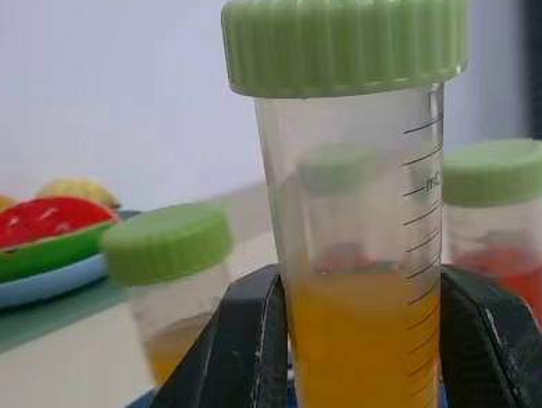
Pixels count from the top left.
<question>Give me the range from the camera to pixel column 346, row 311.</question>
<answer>8.1cm</answer>
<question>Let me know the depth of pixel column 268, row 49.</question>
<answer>6.9cm</answer>
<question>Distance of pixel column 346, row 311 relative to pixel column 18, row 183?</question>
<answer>57.1cm</answer>
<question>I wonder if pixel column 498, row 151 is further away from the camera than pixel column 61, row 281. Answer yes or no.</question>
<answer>no</answer>
